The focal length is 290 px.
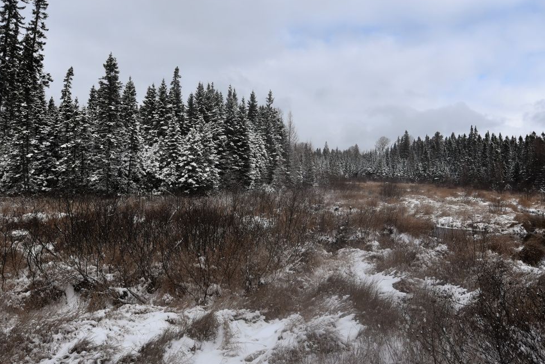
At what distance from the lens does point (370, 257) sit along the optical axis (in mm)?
9736

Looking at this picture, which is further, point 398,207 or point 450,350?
point 398,207

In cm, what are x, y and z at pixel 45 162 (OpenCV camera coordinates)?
(-1656, -153, 2350)

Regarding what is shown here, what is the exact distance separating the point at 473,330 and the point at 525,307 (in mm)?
1129

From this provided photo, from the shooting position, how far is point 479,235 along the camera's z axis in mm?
12334

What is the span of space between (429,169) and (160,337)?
83.3 m

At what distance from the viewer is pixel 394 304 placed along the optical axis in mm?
5629

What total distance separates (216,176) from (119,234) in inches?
659

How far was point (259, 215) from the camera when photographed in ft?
36.0

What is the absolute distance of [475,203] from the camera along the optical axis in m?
24.3

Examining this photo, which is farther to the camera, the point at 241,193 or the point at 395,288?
the point at 241,193

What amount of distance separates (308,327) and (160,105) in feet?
102

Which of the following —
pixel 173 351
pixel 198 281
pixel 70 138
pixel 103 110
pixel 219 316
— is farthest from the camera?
pixel 103 110

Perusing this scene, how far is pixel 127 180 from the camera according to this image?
24395 mm

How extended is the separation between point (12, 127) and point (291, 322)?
99.1 ft

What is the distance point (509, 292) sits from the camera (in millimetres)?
5060

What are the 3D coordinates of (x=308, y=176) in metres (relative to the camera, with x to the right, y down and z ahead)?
(6.22, -1.02, 48.18)

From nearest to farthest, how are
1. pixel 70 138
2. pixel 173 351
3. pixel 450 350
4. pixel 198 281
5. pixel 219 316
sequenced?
pixel 450 350 → pixel 173 351 → pixel 219 316 → pixel 198 281 → pixel 70 138

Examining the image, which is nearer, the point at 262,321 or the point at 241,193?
the point at 262,321

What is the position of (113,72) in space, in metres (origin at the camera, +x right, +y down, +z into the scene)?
(-16.06, -11.27, 31.05)

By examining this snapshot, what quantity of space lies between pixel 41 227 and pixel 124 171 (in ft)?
56.6

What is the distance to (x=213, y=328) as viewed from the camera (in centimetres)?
499

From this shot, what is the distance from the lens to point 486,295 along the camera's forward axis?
4895mm
